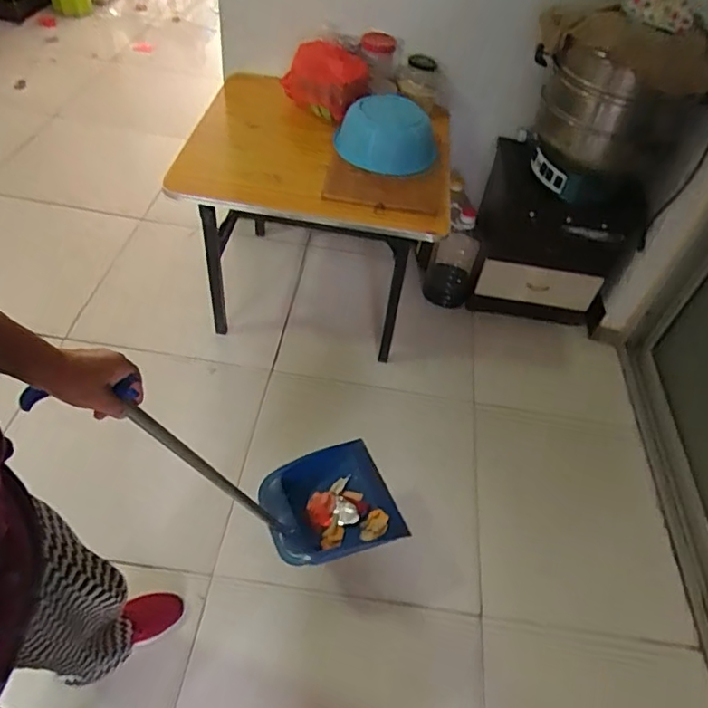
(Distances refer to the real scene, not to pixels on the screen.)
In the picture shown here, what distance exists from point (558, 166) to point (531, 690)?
4.474 feet

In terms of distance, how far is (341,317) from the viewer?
1.82 meters

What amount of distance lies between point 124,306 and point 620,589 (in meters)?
1.68

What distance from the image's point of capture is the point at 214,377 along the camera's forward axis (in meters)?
1.71

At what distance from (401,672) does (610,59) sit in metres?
1.49

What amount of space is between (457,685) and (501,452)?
654mm

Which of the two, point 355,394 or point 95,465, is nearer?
point 95,465

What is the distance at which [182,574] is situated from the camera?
1252 millimetres

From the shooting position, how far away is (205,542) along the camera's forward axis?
1300 mm

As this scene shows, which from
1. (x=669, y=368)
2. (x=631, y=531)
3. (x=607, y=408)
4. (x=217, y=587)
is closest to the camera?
(x=217, y=587)

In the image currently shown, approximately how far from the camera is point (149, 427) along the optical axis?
71.1cm

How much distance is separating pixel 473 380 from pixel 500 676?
2.681ft

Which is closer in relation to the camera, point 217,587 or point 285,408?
point 217,587

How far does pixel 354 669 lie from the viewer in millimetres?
1171

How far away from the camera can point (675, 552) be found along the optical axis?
1508 mm

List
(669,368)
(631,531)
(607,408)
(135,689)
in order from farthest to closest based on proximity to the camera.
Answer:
(669,368) → (607,408) → (631,531) → (135,689)

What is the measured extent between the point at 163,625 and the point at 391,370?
2.932 ft

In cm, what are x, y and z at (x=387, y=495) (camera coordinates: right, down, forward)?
(7.1, 30.4, 120.2)

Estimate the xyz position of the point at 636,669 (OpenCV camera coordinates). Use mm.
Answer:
(623, 695, 1216)

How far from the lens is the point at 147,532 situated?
1.29m

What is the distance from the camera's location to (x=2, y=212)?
210.0 centimetres

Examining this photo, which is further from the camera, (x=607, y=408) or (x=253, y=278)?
(x=253, y=278)

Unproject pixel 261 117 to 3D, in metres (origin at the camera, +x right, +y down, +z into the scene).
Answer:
(-0.275, -0.704, 1.690)
